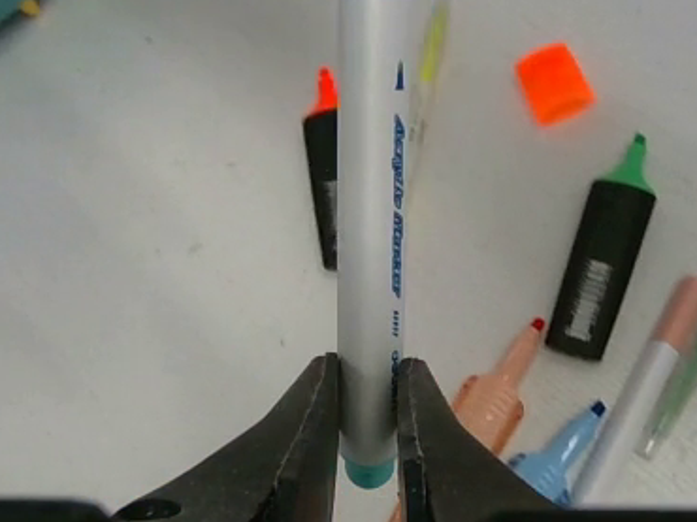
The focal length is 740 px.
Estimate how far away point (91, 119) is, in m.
0.387
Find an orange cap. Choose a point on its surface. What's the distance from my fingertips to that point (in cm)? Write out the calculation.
Where the fingertips would meet: pixel (370, 378), depth ≈ 14.9 cm
Orange cap: pixel (554, 85), depth ≈ 32.6 cm
Forward = object depth - fingertip depth = 32.6 - 14.9 = 17.7 cm
Right of the fingertips ≈ 7.4 cm
Down from the fingertips ≈ -10.9 cm
Straight-line distance = √(forward² + right² + down²) = √(17.7² + 7.4² + (-10.9)²) = 22.1 cm
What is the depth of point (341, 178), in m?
0.133
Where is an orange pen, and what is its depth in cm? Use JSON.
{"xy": [486, 406], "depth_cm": 29.3}
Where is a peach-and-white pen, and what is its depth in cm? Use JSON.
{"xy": [671, 340], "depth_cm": 29.3}
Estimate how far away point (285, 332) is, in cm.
33.2
